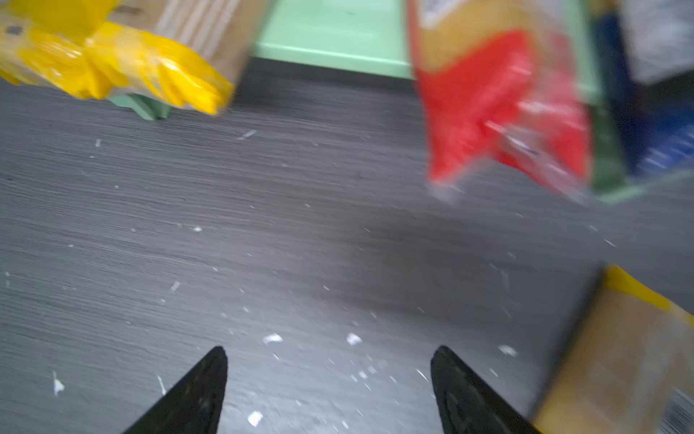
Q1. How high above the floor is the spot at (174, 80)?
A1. Approx. 0.151 m

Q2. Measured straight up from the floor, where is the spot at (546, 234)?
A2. Approx. 0.000 m

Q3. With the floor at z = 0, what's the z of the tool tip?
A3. Approx. 0.140 m

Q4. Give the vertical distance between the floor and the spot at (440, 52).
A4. Approx. 0.152 m

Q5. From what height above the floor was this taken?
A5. Approx. 0.245 m

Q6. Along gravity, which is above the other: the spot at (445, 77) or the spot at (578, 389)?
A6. The spot at (445, 77)

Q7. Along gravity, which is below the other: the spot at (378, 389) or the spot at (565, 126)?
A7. The spot at (378, 389)

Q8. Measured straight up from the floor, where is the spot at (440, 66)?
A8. Approx. 0.151 m

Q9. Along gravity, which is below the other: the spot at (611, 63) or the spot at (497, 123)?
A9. The spot at (611, 63)

